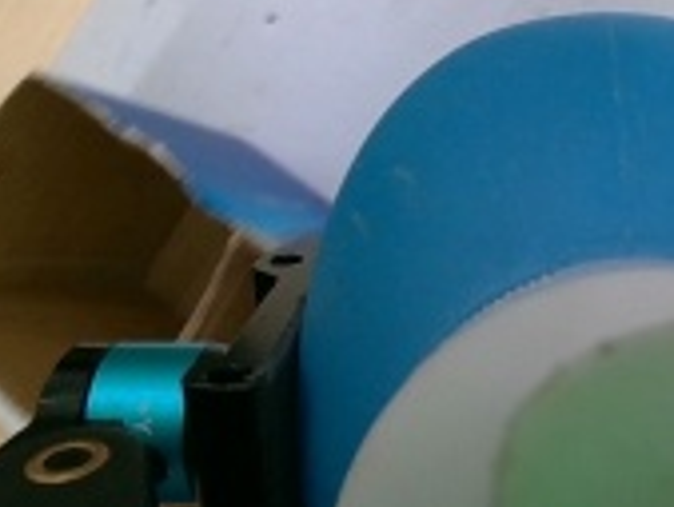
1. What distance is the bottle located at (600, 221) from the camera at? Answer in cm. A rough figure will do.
About 7 cm.
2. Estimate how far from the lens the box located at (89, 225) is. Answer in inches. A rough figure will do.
About 16 in.
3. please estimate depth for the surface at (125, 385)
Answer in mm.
About 93 mm.
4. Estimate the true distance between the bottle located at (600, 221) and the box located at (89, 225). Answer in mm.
About 368 mm.
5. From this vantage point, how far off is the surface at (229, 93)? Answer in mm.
About 479 mm.
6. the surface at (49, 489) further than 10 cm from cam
No.
